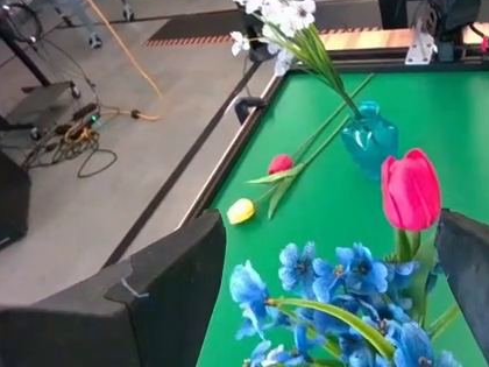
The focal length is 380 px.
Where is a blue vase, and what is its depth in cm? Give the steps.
Position in the image: (370, 132)
Opposite edges: (351, 156), (390, 123)
Size in the image = sqrt((390 - 351)^2 + (156 - 123)^2) = 51 px
True size: about 7.8 cm
Depth = focal length * true size / size in the image = 380 * 7.8 / 51 = 58.1 cm
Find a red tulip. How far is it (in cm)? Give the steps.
Position in the image: (411, 193)
Opposite edges: (407, 153), (414, 230)
Size in the image = sqrt((414 - 407)^2 + (230 - 153)^2) = 77 px
True size: about 4.2 cm
Depth = focal length * true size / size in the image = 380 * 4.2 / 77 = 20.7 cm
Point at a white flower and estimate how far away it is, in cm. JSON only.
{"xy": [241, 46], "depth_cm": 53.3}
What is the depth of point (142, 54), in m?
3.453
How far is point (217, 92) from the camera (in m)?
2.630
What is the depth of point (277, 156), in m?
0.694
